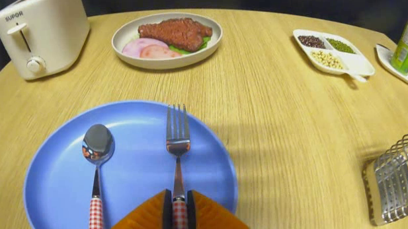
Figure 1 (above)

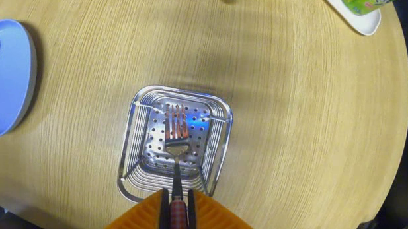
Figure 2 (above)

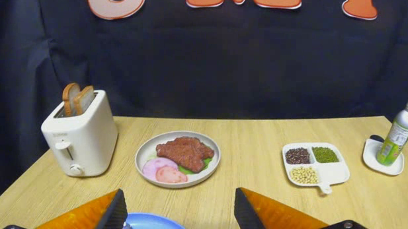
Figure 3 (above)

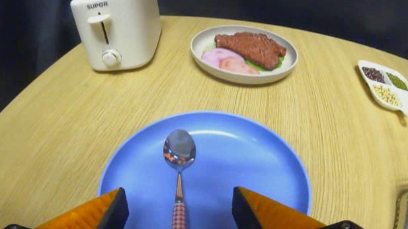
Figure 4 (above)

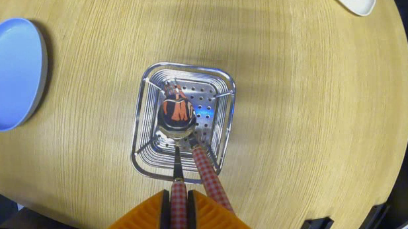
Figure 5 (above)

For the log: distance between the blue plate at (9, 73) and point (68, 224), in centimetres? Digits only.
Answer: 31.5
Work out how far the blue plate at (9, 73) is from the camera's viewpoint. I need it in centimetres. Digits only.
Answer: 24.8
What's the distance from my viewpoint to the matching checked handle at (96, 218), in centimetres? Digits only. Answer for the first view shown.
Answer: 14.4
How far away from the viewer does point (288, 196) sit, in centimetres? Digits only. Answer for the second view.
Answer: 25.1
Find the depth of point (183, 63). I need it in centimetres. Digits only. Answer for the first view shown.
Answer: 32.5
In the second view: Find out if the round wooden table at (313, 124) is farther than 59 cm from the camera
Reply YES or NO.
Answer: NO
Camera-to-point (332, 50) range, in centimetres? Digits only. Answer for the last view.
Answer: 26.0
